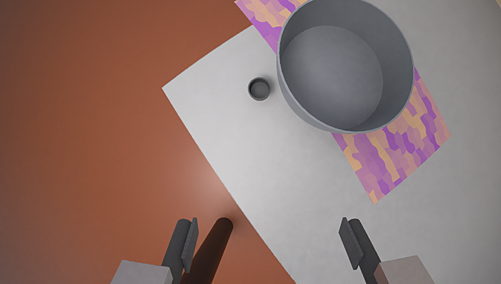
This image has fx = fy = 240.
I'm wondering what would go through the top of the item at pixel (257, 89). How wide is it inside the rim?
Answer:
31 mm
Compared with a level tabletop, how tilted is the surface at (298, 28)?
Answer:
84°
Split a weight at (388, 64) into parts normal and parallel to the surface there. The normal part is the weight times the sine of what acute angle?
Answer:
6°
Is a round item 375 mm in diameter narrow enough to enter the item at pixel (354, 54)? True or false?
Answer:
false
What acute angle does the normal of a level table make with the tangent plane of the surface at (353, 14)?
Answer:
3°
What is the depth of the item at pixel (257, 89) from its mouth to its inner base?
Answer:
17 mm
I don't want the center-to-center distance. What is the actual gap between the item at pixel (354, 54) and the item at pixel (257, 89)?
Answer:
13 mm
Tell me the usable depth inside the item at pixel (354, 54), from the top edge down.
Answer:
88 mm
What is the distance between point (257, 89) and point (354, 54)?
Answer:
176 mm
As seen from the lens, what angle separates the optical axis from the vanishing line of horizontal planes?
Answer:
86°
